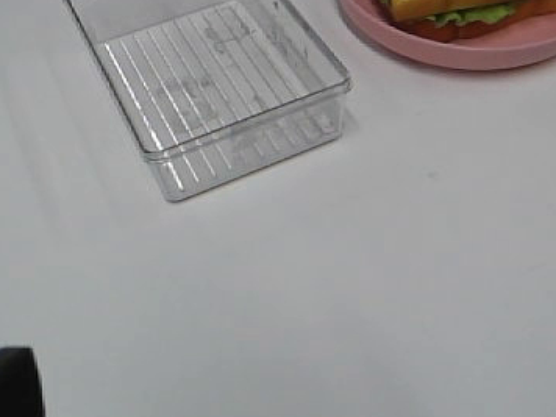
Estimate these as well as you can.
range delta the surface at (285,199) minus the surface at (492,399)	92 millimetres
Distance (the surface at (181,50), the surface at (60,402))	274 millimetres
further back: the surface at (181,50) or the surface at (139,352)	the surface at (181,50)
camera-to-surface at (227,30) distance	574 millimetres
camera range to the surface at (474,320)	403 millimetres
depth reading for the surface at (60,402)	393 millimetres
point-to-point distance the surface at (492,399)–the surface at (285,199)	168 millimetres
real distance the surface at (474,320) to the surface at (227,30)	293 millimetres
